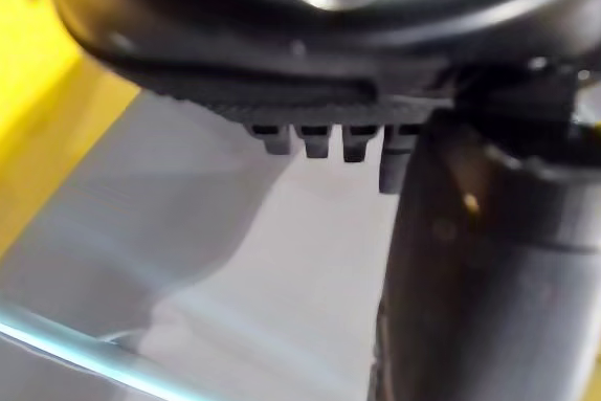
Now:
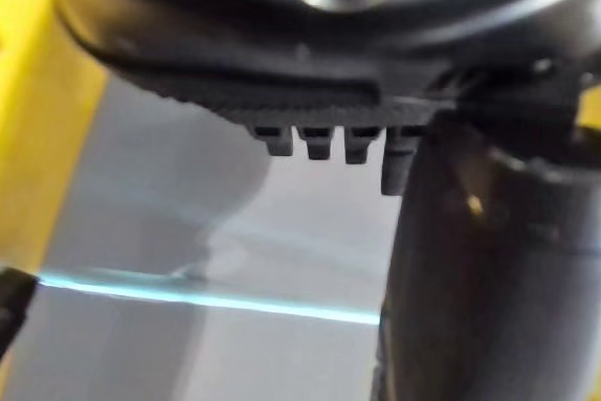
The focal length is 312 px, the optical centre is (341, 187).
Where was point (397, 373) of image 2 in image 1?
on the gripper
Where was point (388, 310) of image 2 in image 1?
on the gripper
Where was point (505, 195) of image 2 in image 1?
on the gripper
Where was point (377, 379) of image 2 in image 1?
on the gripper
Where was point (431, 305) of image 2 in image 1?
on the gripper
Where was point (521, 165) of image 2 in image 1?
on the gripper
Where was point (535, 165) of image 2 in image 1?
on the gripper
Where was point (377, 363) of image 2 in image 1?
on the gripper
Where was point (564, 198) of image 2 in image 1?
on the gripper
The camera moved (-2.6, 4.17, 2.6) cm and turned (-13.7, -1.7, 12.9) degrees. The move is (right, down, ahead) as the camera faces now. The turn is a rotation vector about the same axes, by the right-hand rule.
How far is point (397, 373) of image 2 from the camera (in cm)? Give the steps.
Same point in image 1: it moves with the camera, so can't triangulate
Estimated depth ~ 6.4 cm
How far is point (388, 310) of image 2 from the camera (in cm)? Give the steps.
Same point in image 1: it moves with the camera, so can't triangulate
Estimated depth ~ 7.1 cm
